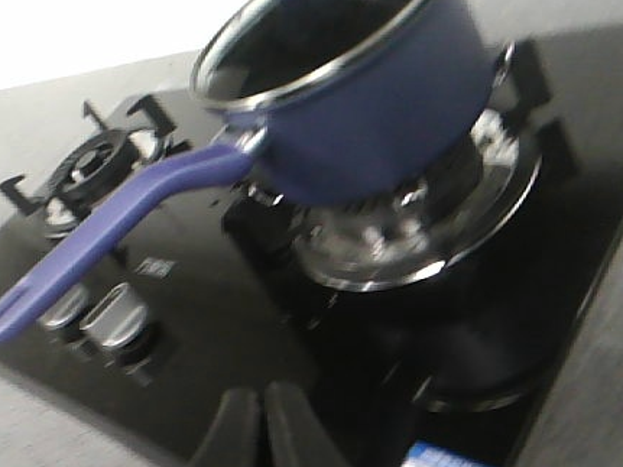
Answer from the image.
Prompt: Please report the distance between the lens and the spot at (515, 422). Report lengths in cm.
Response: roughly 33.8 cm

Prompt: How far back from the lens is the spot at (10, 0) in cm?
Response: roughly 118.3 cm

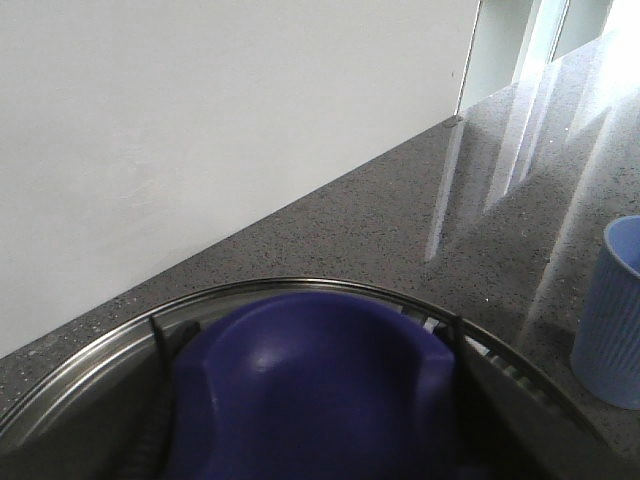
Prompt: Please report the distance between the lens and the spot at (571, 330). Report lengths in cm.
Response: roughly 38.1 cm

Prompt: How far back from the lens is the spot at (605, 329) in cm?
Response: roughly 29.9 cm

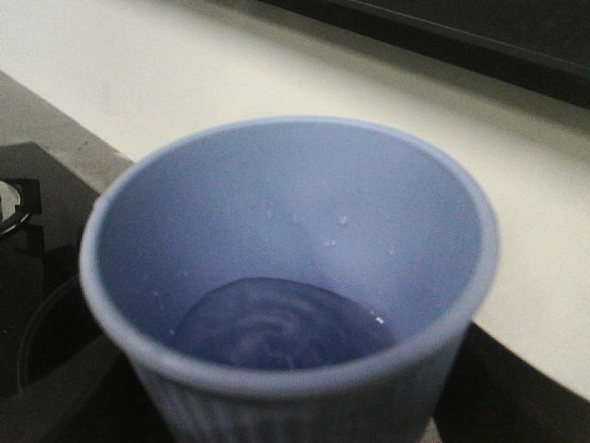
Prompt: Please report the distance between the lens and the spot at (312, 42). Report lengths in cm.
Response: roughly 47.4 cm

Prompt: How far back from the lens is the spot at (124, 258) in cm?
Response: roughly 10.0 cm

